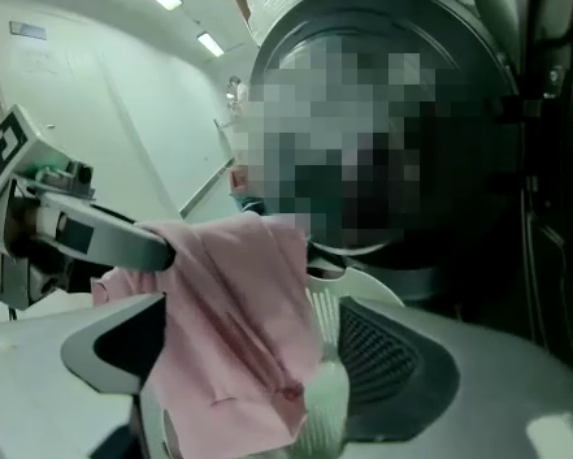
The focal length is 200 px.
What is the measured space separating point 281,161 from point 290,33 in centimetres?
19.6

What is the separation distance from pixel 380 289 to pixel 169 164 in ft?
6.467

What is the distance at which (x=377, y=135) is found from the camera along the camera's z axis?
0.196 metres

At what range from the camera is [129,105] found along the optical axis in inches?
43.91

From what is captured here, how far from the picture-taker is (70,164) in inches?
3.89

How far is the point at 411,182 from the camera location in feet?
0.677

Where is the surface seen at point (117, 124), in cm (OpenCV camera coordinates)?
(-125.5, -77.7, 100.1)

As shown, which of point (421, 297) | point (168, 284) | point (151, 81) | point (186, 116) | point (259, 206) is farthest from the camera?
point (186, 116)

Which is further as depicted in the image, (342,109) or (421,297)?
(421,297)

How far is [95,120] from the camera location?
0.801 m

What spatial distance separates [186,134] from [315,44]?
2.381m

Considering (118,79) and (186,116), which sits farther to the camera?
(186,116)

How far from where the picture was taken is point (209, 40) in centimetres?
218.5

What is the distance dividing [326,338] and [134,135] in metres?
1.812

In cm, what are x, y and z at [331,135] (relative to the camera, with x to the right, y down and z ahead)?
(5.8, -11.1, 22.1)

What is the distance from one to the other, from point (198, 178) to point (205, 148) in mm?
640

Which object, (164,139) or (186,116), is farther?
(186,116)

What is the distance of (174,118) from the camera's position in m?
1.793

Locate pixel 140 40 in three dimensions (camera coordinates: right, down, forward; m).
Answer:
(-1.551, -2.098, 1.196)

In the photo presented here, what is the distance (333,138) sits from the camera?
0.726ft

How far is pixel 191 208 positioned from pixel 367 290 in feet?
6.367

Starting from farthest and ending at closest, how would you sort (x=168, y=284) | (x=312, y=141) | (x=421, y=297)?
(x=421, y=297)
(x=312, y=141)
(x=168, y=284)

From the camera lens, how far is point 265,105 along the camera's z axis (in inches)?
10.18
